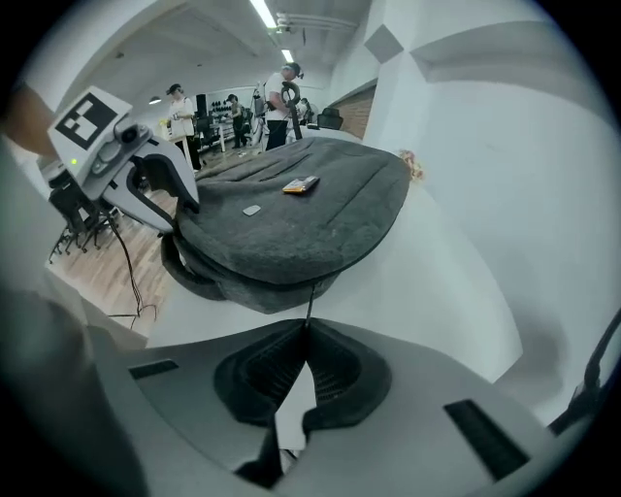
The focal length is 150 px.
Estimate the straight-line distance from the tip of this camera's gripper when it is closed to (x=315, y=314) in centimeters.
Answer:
4.2

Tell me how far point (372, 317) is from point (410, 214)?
28.9 cm

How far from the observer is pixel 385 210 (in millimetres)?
165

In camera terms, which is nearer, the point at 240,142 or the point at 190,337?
the point at 190,337

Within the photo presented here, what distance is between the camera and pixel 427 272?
19.4 cm

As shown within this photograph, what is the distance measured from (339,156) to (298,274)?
311mm

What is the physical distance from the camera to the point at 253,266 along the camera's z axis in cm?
10.3

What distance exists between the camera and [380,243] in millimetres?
226

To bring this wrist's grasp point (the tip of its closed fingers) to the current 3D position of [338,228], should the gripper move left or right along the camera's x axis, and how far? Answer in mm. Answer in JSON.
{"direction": "right", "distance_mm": 34}

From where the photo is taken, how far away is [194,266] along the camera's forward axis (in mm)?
122

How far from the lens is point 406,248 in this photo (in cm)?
22.4

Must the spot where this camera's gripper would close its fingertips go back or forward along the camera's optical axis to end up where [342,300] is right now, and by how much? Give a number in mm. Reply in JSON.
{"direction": "forward", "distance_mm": 50}

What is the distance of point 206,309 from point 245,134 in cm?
446.9

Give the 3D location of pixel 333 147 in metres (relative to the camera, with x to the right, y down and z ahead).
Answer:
(0.055, -0.252, 0.322)

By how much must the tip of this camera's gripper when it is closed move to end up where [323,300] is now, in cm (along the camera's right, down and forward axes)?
(2.0, 0.5, 4.8)

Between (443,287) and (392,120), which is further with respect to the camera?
(392,120)

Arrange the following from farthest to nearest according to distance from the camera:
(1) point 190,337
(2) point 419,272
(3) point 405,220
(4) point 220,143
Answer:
(4) point 220,143 > (3) point 405,220 > (2) point 419,272 > (1) point 190,337

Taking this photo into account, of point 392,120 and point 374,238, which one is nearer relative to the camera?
point 374,238

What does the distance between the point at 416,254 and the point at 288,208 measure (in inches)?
8.71

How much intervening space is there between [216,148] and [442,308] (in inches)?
191.35

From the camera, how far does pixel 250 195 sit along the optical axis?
0.213 metres

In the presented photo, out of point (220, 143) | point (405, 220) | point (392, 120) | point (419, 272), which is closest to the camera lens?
point (419, 272)

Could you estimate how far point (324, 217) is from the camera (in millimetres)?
163

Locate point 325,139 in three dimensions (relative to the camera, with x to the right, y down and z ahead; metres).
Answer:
(0.038, -0.294, 0.342)

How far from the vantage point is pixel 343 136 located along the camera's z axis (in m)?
1.497

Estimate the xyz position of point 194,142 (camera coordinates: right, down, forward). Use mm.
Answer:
(-2026, -1829, 1796)

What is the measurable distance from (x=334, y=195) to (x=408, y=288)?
0.165 meters
